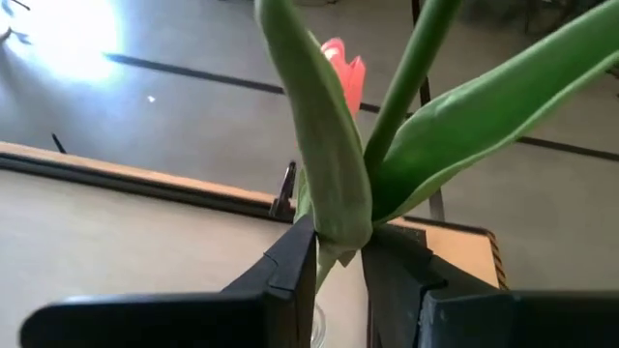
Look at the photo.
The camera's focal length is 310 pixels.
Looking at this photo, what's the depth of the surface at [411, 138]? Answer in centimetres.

9.4

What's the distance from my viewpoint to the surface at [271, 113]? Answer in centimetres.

181.5

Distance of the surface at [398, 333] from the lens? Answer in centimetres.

7.3

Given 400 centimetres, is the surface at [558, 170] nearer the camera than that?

Yes.

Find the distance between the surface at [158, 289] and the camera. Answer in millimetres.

378

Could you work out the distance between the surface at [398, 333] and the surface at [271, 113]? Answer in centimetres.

180.6

